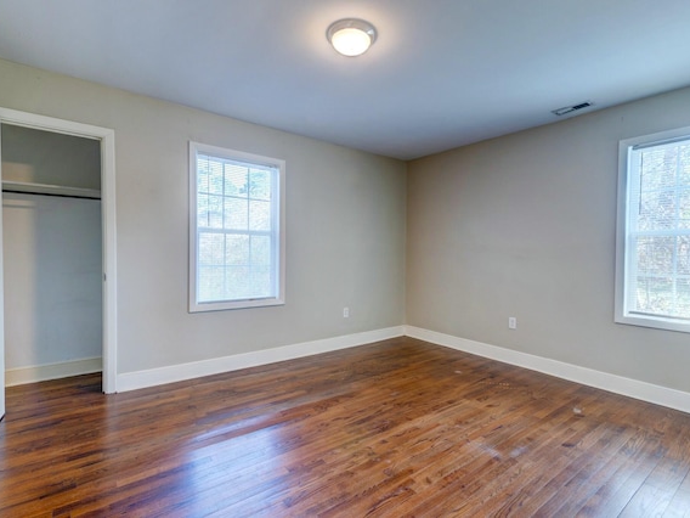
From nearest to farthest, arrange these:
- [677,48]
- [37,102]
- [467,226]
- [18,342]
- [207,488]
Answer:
[207,488]
[677,48]
[37,102]
[18,342]
[467,226]

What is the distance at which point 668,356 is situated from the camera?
9.08 ft

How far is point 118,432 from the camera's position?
234 cm

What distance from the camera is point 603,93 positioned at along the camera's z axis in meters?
2.80

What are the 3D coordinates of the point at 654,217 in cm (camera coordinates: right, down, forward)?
(258, -35, 289)

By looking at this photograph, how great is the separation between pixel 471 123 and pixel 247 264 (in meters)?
2.72

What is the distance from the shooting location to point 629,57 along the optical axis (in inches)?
90.9

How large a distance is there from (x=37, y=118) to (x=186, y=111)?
108 cm

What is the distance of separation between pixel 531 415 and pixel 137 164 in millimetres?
3754

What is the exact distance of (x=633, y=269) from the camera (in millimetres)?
3001

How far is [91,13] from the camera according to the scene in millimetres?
2038

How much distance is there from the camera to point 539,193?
360 centimetres

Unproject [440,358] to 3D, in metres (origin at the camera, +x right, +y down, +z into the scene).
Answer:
(1.09, 1.13, 4.01)

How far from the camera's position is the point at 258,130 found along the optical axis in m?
3.74

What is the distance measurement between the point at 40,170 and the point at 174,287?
165 centimetres

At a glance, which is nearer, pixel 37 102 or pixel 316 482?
pixel 316 482

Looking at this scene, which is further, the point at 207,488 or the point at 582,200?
the point at 582,200

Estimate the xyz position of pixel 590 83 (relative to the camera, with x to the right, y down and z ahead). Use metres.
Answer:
(1.88, -1.34, 2.66)

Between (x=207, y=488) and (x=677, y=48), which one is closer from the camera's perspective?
(x=207, y=488)

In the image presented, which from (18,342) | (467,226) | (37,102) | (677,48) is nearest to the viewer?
(677,48)

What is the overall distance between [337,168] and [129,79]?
226 cm

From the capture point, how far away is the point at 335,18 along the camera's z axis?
6.63 feet

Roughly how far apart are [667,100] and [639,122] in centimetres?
22
